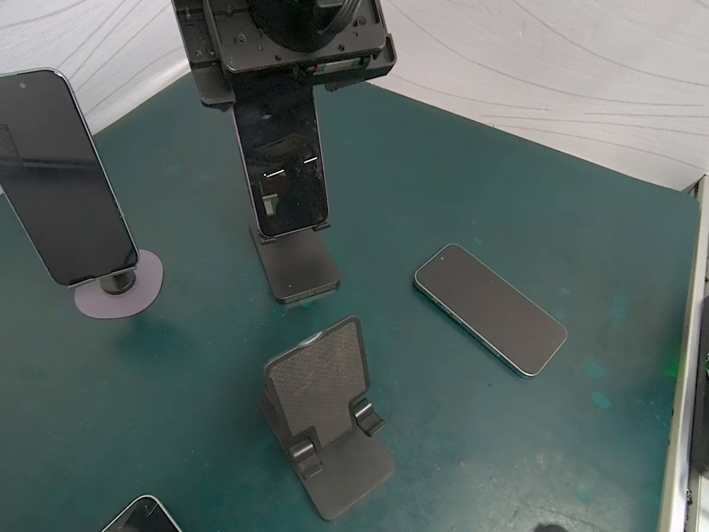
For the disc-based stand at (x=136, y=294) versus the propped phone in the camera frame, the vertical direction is down.
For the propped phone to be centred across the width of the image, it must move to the right.
